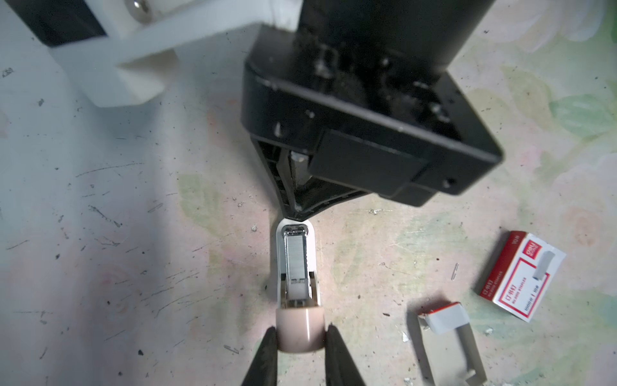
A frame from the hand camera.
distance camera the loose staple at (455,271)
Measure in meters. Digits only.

0.162

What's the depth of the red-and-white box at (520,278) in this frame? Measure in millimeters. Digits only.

149

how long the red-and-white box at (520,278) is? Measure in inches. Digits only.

2.0

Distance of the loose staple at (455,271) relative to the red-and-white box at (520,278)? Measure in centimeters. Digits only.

3.8

